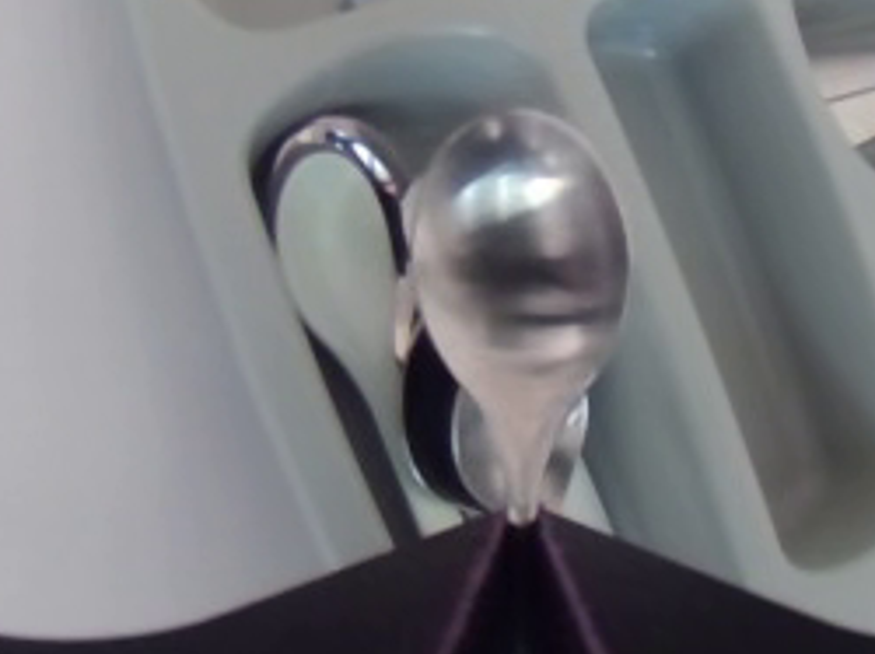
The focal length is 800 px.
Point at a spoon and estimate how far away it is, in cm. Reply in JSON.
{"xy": [519, 260], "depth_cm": 8.8}
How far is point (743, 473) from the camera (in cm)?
14.5
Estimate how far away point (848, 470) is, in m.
0.17
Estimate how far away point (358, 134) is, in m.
0.14
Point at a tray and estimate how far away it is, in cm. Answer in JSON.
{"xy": [810, 424], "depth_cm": 17.5}
